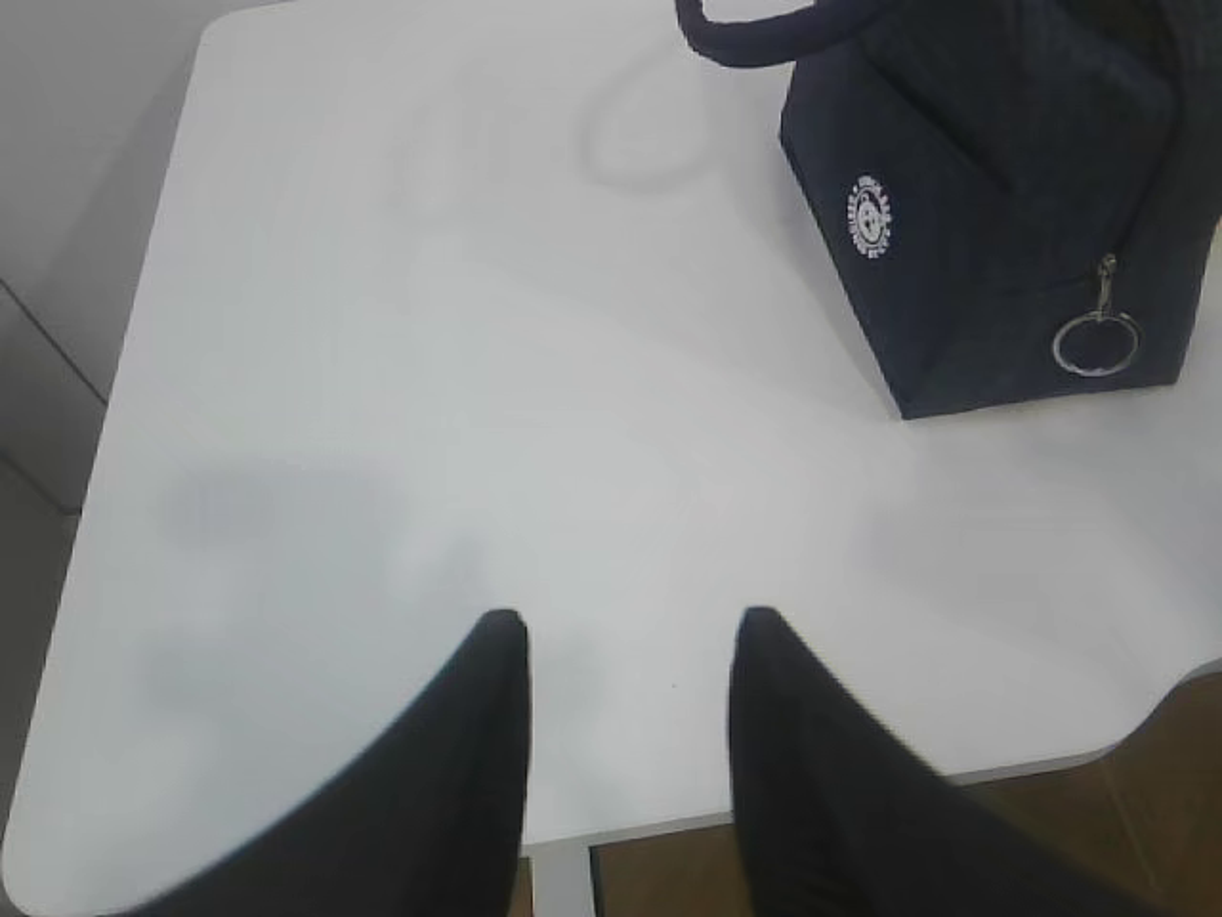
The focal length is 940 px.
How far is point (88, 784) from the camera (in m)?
0.337
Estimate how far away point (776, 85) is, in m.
0.530
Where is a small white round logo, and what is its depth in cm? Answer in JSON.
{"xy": [871, 214], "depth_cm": 37.1}
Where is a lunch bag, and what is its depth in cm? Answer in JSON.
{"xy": [974, 211], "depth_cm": 31.3}
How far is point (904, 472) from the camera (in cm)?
38.0
